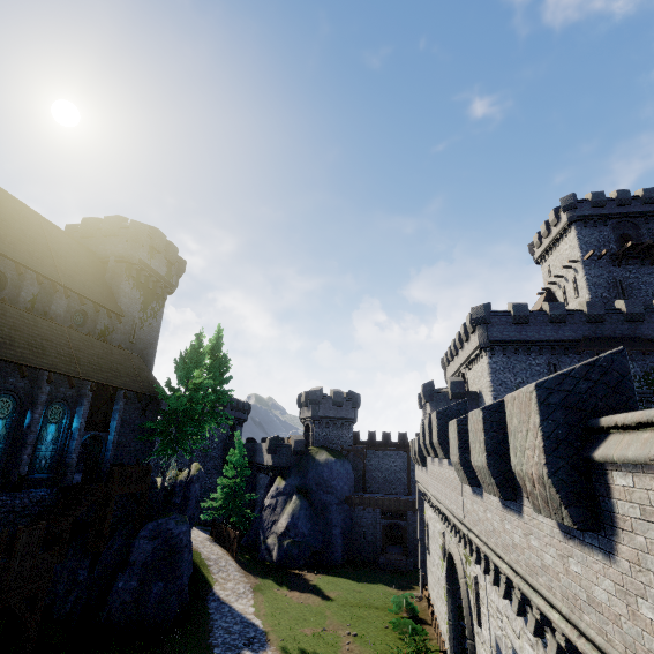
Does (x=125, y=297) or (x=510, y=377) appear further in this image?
(x=510, y=377)

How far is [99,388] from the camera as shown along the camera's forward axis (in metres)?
23.1

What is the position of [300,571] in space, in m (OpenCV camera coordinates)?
(-2.37, 21.72, 32.66)

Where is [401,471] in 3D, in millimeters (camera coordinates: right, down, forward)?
(9092, 17577, 45034)

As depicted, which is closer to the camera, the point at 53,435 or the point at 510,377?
the point at 53,435

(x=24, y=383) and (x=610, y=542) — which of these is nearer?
(x=610, y=542)

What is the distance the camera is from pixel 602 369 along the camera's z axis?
5.03 m

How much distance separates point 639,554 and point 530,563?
11.5 feet

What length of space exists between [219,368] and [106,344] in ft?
32.9

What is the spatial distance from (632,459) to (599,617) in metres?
2.35

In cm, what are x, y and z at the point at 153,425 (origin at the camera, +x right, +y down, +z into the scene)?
(-1148, 651, 2424)

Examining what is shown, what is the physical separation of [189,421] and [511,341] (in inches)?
1094

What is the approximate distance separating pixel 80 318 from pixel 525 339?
35.6 meters

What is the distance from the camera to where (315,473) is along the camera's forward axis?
4029cm

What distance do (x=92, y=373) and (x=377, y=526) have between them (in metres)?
29.9

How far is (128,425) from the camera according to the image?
84.4 feet

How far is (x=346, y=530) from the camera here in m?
37.1

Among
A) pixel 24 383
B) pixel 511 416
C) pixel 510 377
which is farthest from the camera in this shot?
pixel 510 377

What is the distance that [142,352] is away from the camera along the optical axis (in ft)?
105

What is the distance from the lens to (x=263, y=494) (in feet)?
144

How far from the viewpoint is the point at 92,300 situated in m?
25.8

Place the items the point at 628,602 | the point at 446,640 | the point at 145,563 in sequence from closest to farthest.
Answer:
the point at 628,602 → the point at 446,640 → the point at 145,563

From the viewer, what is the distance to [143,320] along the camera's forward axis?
106 ft
